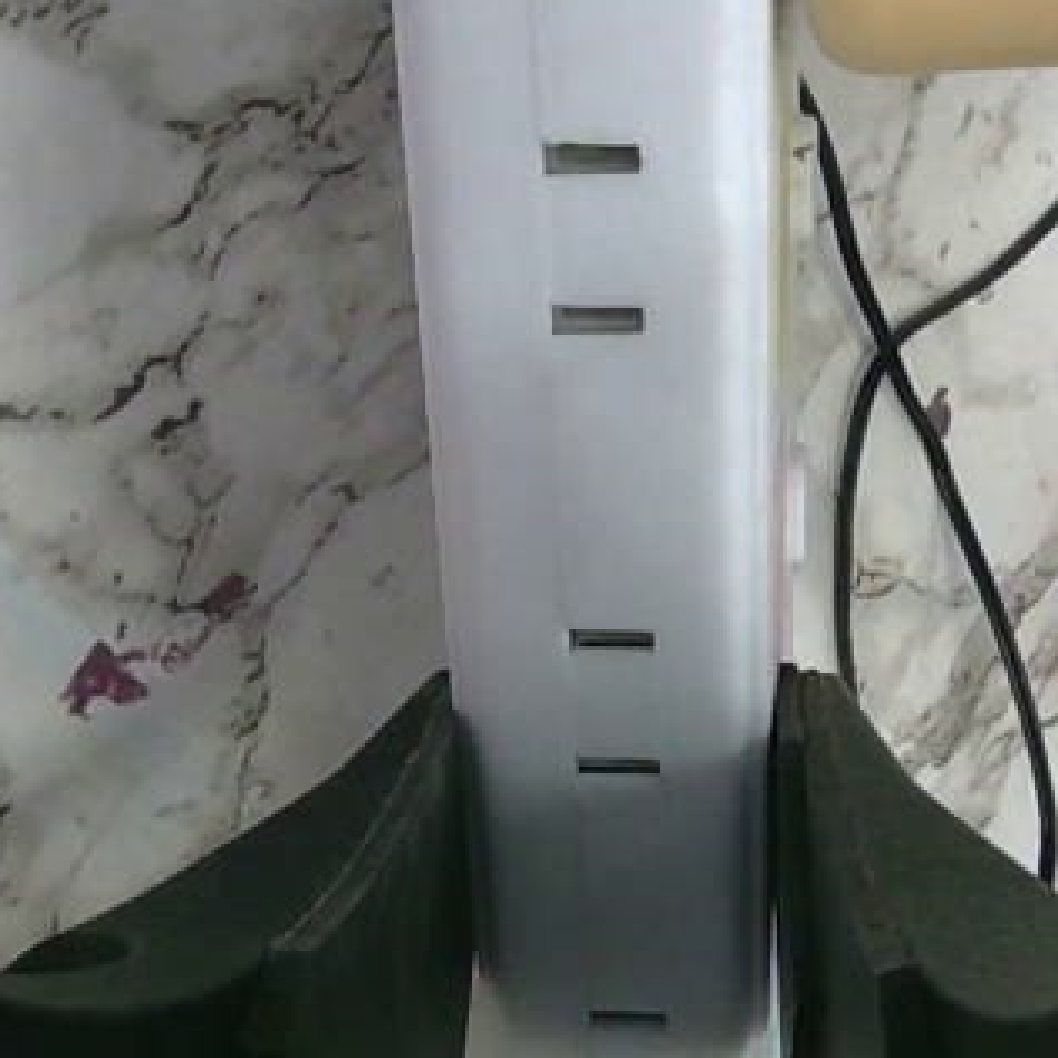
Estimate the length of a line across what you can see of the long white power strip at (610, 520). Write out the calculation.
True span: about 3.1 cm
Edge pixels: (440, 524), (778, 518)
Span in pixels = sqrt((778 - 440)^2 + (524 - 518)^2) = 338 px
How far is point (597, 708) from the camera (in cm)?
12.3
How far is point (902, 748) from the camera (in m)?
0.264
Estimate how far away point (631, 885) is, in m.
0.129
